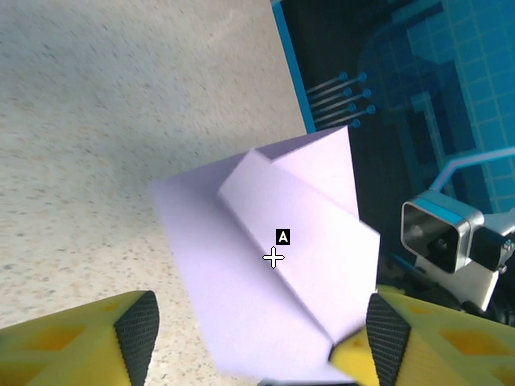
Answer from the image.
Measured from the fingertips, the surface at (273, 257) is 4.9 cm away.
